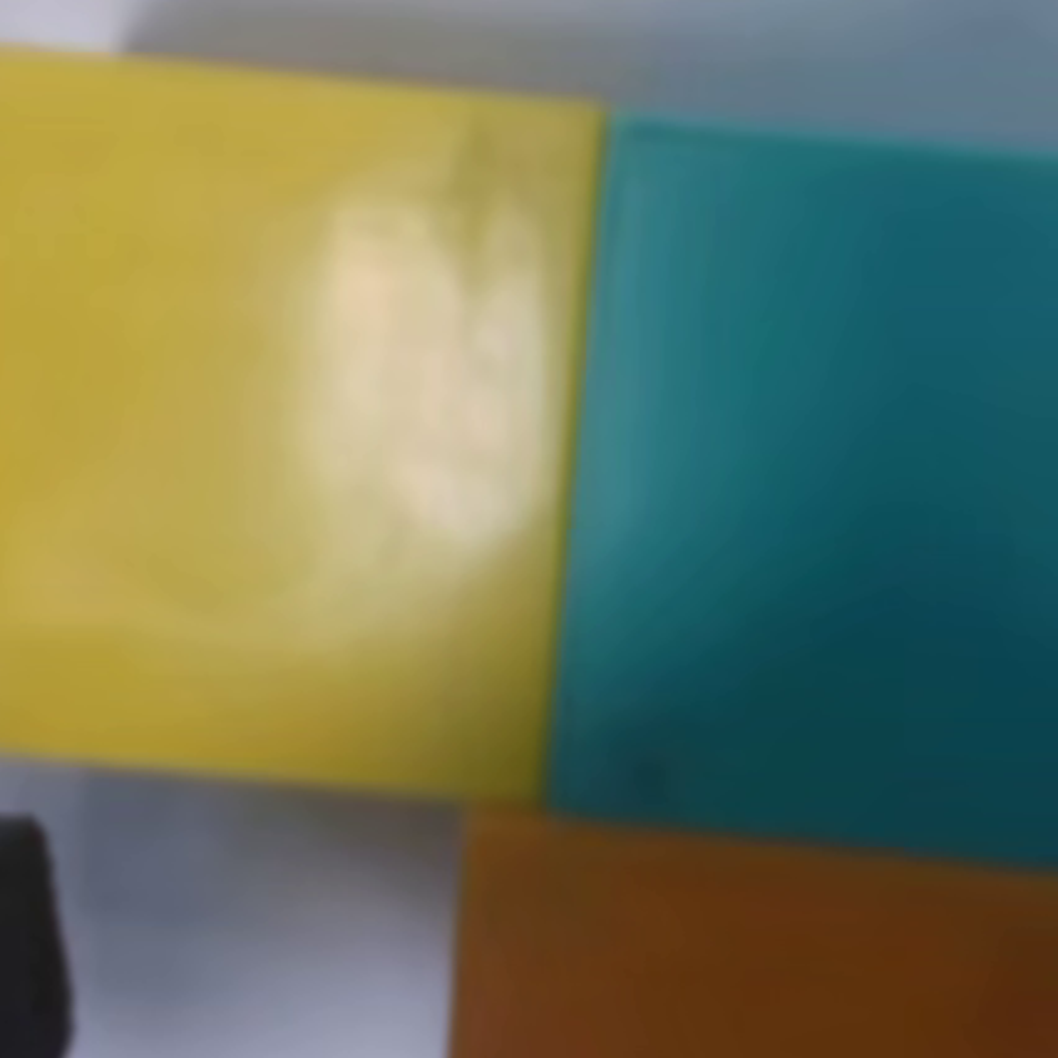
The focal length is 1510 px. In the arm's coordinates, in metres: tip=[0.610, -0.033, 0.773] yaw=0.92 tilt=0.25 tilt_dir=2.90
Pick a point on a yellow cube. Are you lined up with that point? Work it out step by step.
Yellow cube: pixel (199, 401)
Going straight down, the gripper lands at: (636, 743)
Gap right in the picture ≈ -0.025 m
Gap up in the picture ≈ 0.038 m
Picture right, in the arm's axes = (cos(yaw), sin(yaw)) = (cos(0.92), sin(0.92)) = (0.606, 0.796)
Picture up, in the arm's axes = (-sin(yaw), cos(yaw)) = (-0.796, 0.606)
Move = gap right × picture right + gap up × picture up = -0.025 × (0.606, 0.796) + 0.038 × (-0.796, 0.606) = (-0.045, 0.003) m
Target = tip + move = (0.610, -0.033) + (-0.045, 0.003) = (0.565, -0.030) m
Length of the move = √((-0.045)² + 0.003²) = 0.045 m
Lined up (within 0.02 m)? 0.045 ≥ 0.02, so no
